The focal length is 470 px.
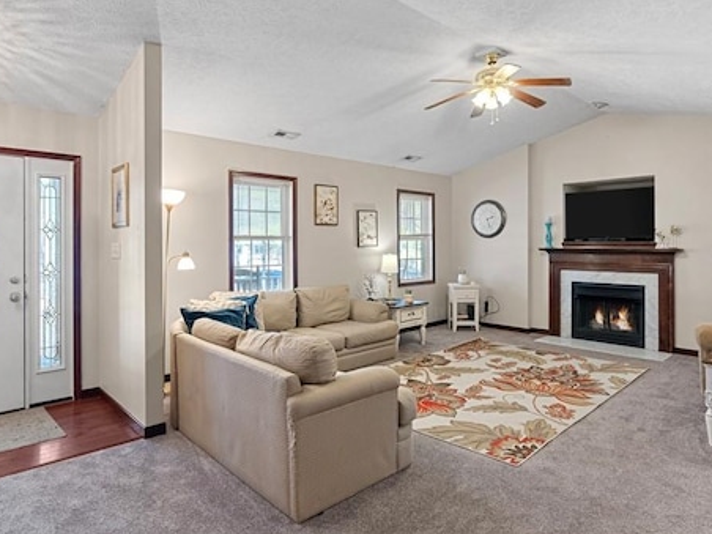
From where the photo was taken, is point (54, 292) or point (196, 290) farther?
point (196, 290)

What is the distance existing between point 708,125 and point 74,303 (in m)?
6.96

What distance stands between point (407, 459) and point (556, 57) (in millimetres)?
3228

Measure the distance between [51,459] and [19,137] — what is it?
2536 millimetres

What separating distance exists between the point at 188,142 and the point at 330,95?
155cm

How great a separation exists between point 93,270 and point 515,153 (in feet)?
18.7

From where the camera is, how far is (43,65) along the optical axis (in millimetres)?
3283

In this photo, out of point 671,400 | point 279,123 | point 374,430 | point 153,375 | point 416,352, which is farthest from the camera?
point 416,352

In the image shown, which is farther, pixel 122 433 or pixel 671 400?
pixel 671 400

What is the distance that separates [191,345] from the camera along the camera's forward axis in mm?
3264

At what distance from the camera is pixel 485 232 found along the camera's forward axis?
291 inches

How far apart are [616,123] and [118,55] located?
5829 millimetres

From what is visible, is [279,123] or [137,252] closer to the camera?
[137,252]

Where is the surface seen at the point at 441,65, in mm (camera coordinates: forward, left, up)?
(3976, -742, 1746)

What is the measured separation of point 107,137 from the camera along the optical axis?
398 centimetres

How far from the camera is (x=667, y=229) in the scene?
5767mm

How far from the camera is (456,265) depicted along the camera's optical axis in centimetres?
789

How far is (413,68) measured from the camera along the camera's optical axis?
13.1ft

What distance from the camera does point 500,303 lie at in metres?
7.29

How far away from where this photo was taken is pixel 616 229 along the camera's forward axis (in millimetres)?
6162

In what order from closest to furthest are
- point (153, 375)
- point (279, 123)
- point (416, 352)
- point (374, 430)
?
point (374, 430), point (153, 375), point (279, 123), point (416, 352)

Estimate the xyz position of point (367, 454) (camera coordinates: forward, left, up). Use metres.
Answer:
(2.65, -0.07, -1.03)

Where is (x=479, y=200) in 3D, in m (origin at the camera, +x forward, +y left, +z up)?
(7.47, -1.98, 1.07)
